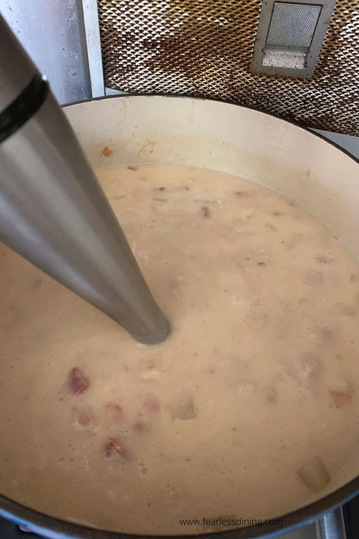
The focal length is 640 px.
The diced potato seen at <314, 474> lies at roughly 34.5cm from the camera.
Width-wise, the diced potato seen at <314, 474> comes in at 1.4cm.
